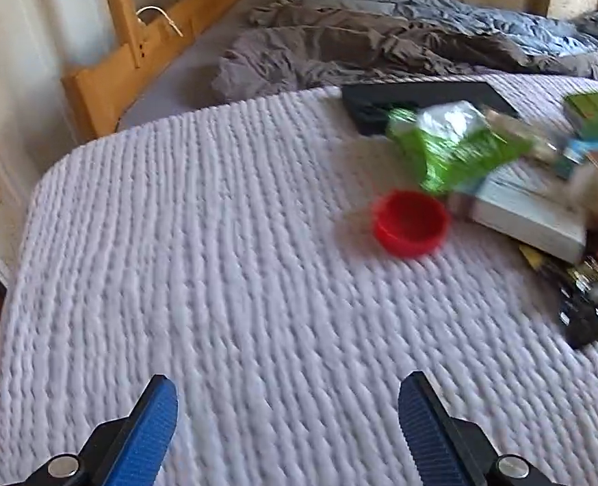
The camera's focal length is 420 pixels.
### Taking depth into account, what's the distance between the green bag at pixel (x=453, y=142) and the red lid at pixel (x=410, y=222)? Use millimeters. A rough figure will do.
69

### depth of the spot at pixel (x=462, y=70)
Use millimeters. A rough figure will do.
1164

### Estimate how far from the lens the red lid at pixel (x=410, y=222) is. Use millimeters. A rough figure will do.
250

